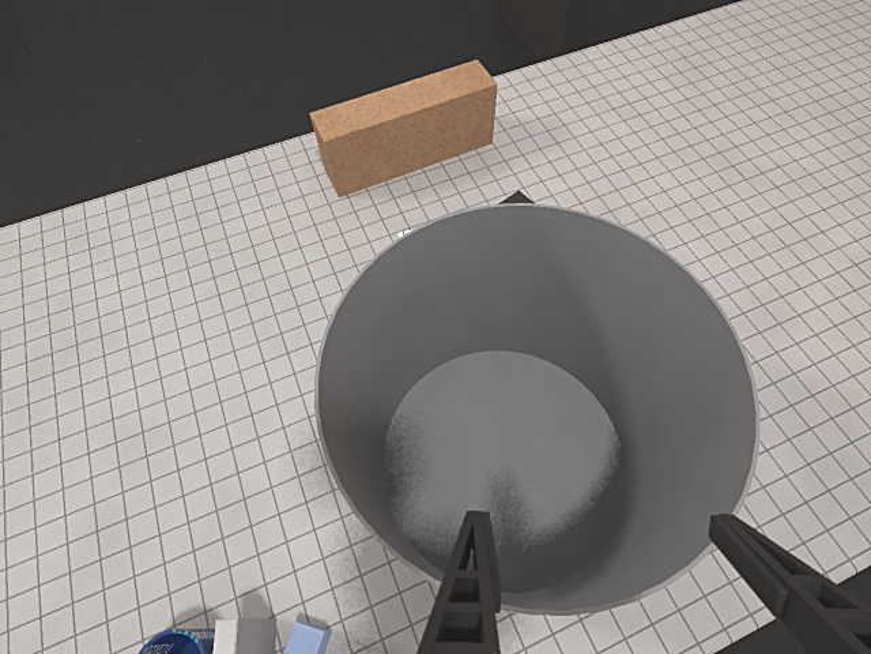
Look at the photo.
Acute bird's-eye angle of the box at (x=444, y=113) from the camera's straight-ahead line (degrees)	68 degrees
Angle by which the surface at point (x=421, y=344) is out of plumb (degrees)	5 degrees
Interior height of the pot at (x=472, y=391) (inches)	6.1 inches
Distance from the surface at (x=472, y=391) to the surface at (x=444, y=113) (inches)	10.0 inches
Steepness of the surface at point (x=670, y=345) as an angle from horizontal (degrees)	85 degrees
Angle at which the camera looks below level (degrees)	61 degrees
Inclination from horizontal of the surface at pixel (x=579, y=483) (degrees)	0 degrees
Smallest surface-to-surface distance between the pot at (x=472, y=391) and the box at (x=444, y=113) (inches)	7.6 inches
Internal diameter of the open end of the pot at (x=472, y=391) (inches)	7.8 inches
